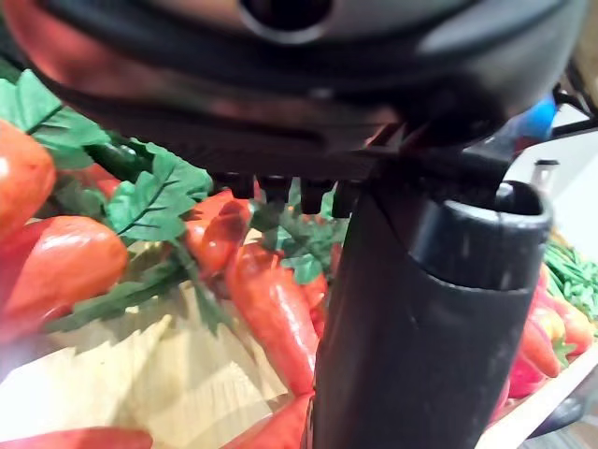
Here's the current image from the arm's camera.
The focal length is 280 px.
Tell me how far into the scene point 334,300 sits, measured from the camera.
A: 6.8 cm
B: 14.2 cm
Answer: A
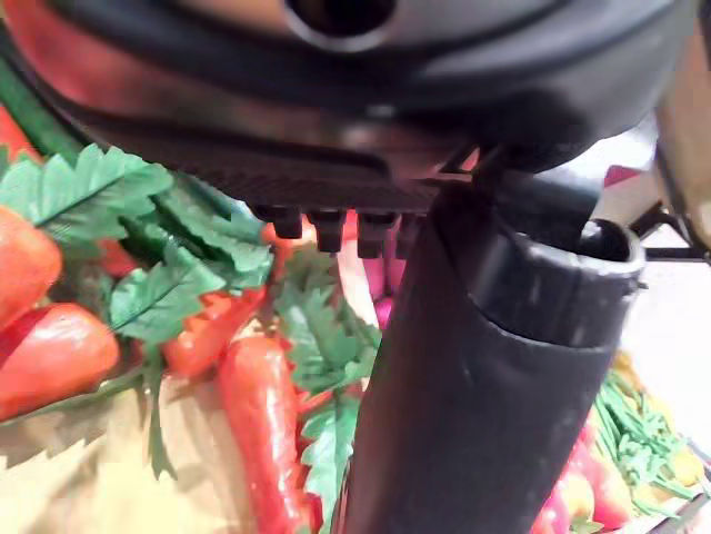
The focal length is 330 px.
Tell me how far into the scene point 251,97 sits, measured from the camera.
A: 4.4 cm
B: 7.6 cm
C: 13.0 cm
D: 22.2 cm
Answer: A
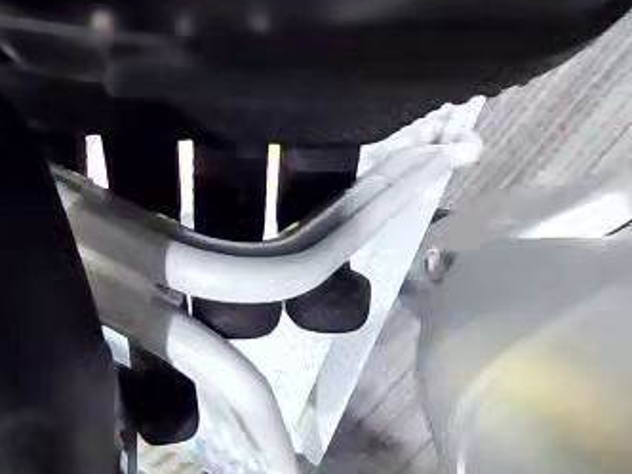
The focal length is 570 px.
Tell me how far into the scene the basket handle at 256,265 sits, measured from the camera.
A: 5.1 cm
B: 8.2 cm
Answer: B
